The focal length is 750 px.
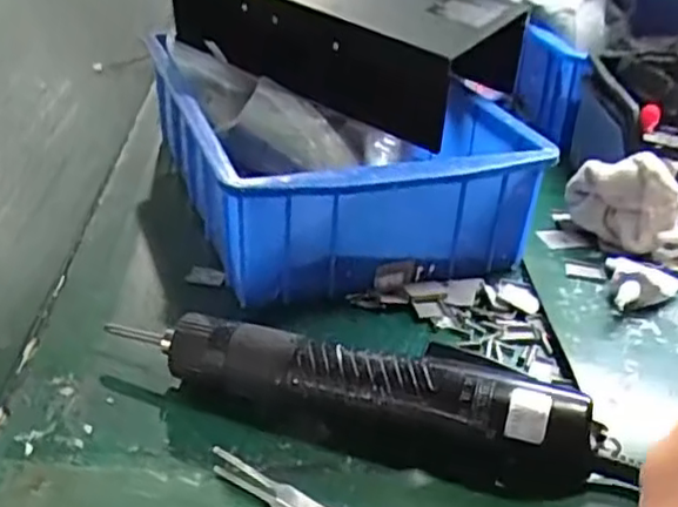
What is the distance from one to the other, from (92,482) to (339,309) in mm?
170

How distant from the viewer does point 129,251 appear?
18.31 inches

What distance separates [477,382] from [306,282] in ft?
0.44

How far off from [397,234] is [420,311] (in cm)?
4.6

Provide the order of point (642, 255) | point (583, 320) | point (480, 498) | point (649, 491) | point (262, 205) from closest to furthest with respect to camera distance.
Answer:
point (649, 491), point (480, 498), point (262, 205), point (583, 320), point (642, 255)

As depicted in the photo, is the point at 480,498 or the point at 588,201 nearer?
the point at 480,498

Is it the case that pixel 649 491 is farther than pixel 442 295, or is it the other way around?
pixel 442 295

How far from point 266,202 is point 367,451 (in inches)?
5.22

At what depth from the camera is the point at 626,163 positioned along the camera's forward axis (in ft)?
1.58

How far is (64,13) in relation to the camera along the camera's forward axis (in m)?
1.49

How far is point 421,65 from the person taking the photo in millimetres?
446

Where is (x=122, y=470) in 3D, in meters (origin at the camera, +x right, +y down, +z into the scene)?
(-0.092, 0.093, 0.320)

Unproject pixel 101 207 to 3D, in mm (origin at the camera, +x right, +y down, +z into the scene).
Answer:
(-159, -31, 512)

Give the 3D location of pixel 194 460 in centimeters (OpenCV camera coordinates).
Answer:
(-6.3, 9.1, 32.6)

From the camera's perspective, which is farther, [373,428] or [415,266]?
[415,266]

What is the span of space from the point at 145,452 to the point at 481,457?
0.15 metres

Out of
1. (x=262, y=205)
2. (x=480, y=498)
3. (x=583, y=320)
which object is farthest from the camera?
(x=583, y=320)

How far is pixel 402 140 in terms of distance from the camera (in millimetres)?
481

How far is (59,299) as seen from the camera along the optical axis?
42.4 cm

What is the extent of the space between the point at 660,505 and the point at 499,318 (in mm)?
277

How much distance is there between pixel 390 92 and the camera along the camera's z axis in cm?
47.2

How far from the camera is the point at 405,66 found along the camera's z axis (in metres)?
0.45

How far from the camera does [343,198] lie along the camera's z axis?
1.290 feet
